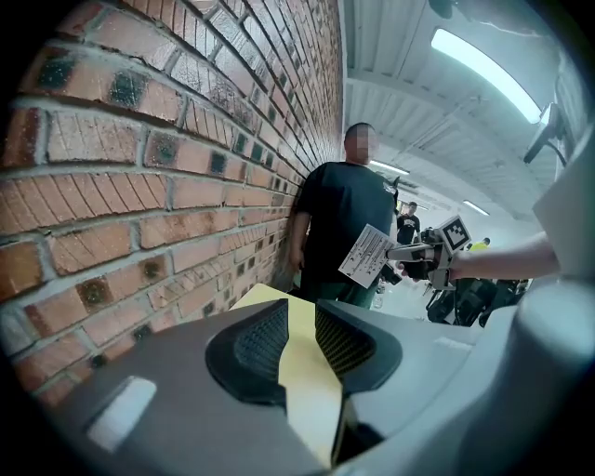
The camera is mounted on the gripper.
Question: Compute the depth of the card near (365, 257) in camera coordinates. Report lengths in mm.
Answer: The card near (365, 257) sits about 328 mm away.

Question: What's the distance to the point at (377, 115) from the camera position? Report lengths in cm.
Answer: The depth is 181.8 cm.

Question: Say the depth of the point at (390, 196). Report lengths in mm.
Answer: Maybe 659 mm.

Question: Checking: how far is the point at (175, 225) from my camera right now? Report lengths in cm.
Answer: 18.9 cm or so.

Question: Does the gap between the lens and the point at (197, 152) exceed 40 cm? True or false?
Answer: False

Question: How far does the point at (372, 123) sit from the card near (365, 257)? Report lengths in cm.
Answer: ~308.4 cm

